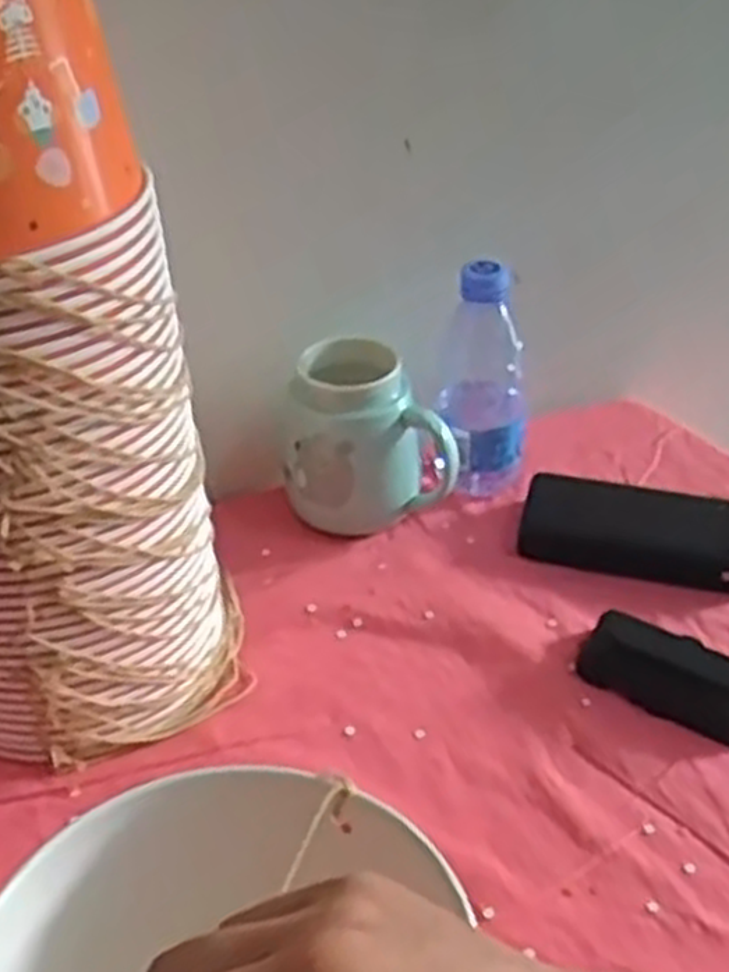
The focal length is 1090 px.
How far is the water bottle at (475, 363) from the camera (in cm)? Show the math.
Endpoints: (470, 261), (488, 497)
Real size ~ 16.1 cm
Size in pixels = sqrt((488 - 470)**2 + (497 - 261)**2) = 237 px
Depth = focal length * real size / size in pixels = 1090 * 16.1 / 237 = 74.0 cm
